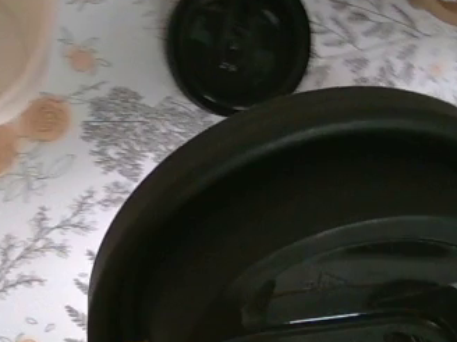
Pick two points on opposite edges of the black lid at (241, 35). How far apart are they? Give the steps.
Real span ≈ 9.0 cm
Opposite edges: (169, 62), (305, 12)
Span in pixels = √((305 - 169)² + (62 - 12)²) = 145 px
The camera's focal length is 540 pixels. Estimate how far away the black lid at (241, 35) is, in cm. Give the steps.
Depth = focal length · real span / span in pixels = 540 · 9.0 / 145 = 33.5 cm
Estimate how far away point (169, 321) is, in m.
0.080
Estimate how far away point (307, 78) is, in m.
0.370
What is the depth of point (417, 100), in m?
0.083
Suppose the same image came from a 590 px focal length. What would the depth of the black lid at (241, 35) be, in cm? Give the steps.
Depth = focal length · real span / span in pixels = 590 · 9.0 / 145 = 36.6 cm
